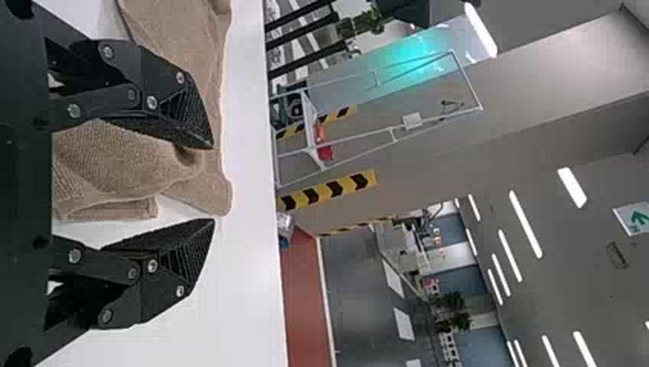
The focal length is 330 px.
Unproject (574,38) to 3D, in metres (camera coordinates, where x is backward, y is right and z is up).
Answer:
(-2.199, 1.638, 0.958)

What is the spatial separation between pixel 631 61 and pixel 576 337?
465.5cm

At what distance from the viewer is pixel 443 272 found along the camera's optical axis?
14.17 metres

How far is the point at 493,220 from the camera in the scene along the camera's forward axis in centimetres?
844.2

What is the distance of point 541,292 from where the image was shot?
245.73 inches

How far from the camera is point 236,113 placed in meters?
0.58

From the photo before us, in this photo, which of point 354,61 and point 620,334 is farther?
point 620,334

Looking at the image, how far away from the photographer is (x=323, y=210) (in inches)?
104.96

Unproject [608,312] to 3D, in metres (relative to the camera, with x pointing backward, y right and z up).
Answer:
(-3.766, 3.186, -1.494)

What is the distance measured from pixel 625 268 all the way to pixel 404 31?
8224mm

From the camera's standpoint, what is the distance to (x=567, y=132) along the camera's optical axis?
7.134ft

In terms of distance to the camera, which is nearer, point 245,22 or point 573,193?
point 245,22

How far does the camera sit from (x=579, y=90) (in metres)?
2.05

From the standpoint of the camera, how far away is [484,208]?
29.490 ft

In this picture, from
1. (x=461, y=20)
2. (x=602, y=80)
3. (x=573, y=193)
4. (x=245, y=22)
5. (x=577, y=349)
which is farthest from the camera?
(x=577, y=349)

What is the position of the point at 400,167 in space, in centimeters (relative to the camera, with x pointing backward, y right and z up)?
(-229.9, 48.8, 10.2)

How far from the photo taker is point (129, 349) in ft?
0.87

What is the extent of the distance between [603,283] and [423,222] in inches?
287.85

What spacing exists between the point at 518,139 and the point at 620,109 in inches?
23.47

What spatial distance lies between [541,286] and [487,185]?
4737mm

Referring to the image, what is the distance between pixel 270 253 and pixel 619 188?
11.513ft

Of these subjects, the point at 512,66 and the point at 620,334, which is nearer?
the point at 512,66

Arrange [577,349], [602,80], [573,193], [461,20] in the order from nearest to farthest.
1. [602,80]
2. [461,20]
3. [573,193]
4. [577,349]
